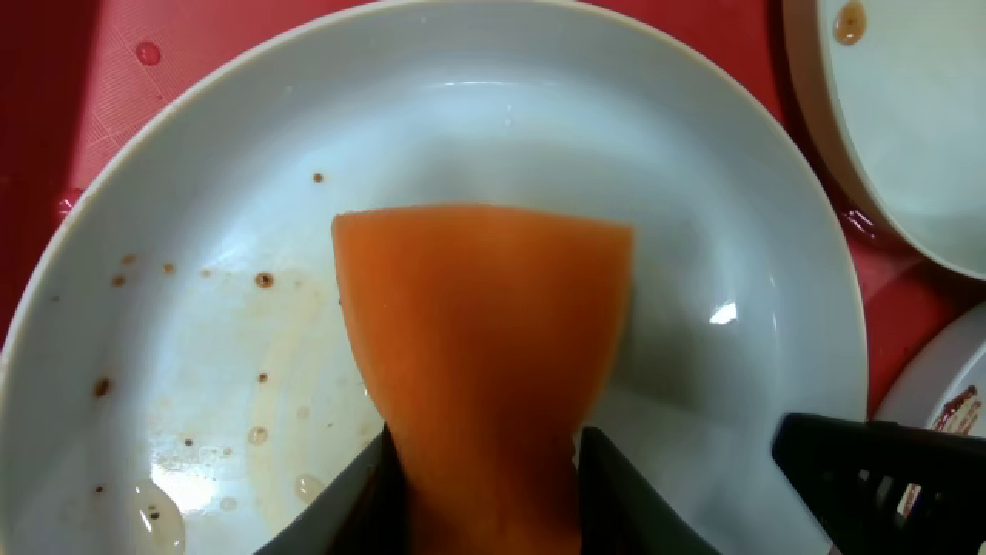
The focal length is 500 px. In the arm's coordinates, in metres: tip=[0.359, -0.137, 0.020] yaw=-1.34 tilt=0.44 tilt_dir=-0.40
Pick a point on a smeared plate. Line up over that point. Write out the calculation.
Smeared plate: at (532, 105)
Spot straight below the gripper: (488, 456)
Offset right in the image ≈ 0.015 m
Offset up in the image ≈ 0.071 m
Image right, in the arm's axes = (cos(yaw), sin(yaw)) = (cos(-1.34), sin(-1.34)) = (0.229, -0.973)
Image up, in the arm's axes = (-sin(yaw), cos(yaw)) = (0.973, 0.229)
Move = offset right × image right + offset up × image up = 0.015 × (0.229, -0.973) + 0.071 × (0.973, 0.229) = (0.073, 0.002) m
Goal = tip + move = (0.359, -0.137) + (0.073, 0.002) = (0.432, -0.135) m
Distance to move = √(0.073² + 0.002²) = 0.073 m
Lined up before moving (within 0.02 m)? 0.073 ≥ 0.02, so no
